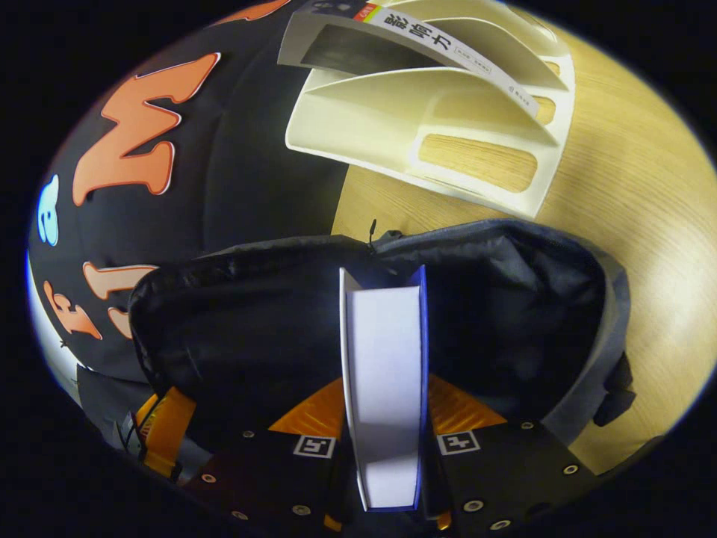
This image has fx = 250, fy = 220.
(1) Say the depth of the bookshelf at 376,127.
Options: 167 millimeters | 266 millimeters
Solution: 266 millimeters
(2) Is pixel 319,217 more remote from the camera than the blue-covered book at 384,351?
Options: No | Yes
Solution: Yes
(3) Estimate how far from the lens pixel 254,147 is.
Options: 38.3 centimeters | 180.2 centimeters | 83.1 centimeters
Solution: 38.3 centimeters
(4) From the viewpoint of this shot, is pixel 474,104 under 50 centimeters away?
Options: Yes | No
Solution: Yes
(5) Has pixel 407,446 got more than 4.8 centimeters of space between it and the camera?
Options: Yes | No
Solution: Yes
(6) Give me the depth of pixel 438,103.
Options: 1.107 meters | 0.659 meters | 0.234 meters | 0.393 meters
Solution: 0.234 meters
